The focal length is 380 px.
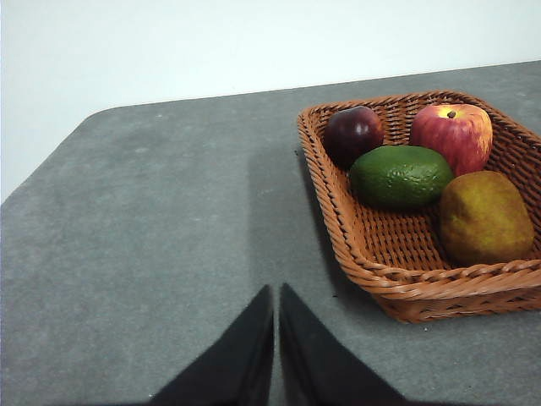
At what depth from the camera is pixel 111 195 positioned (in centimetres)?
42.6

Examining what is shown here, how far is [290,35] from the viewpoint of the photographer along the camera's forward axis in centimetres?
65.5

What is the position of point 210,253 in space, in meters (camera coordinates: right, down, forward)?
(-0.057, 0.043, 0.330)

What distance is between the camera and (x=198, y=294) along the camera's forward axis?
290 mm

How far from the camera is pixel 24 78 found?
0.654 metres

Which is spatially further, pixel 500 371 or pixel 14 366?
pixel 14 366

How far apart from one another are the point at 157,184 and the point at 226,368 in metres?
0.389

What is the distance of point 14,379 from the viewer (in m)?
0.241

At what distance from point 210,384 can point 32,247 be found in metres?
0.357

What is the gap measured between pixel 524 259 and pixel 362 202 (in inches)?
5.10

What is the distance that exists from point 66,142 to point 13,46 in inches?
8.20

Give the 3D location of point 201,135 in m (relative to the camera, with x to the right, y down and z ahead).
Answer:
(-0.108, -0.098, 0.553)

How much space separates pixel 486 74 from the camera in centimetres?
68.1

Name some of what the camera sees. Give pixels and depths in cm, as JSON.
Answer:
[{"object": "wicker basket", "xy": [355, 245], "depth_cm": 22.4}, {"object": "green fruit", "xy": [399, 177], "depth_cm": 30.7}, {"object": "dark red-purple round fruit", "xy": [354, 134], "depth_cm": 37.7}, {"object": "apple", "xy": [452, 136], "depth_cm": 32.9}]

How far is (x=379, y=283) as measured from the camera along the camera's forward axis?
0.202m

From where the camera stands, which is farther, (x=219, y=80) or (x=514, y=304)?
(x=219, y=80)

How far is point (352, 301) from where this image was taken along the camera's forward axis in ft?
0.888

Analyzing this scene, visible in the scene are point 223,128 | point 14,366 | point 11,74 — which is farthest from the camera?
point 11,74
